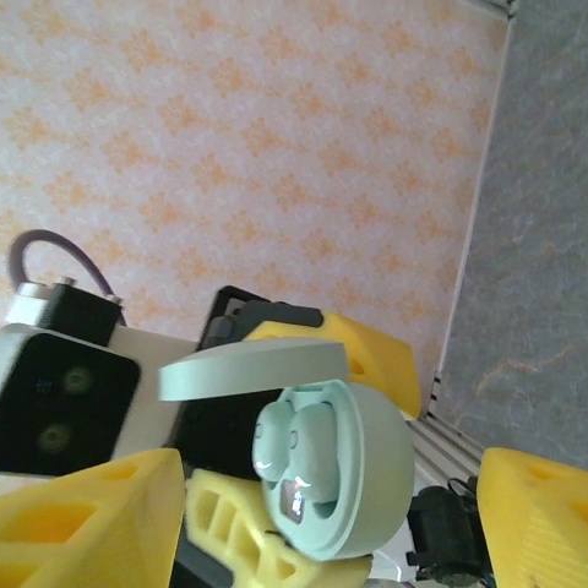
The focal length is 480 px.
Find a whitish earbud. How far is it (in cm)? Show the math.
Position in the image: (312, 428)
Edges: (312, 404), (312, 501)
Size in pixels = 501 - 404 = 97 px
Real size: about 2.0 cm
Distance = focal length * real size / size in pixels = 480 * 2.0 / 97 = 9.9 cm
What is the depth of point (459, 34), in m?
0.807
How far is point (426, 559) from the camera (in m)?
0.472
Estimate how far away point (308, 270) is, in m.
0.771
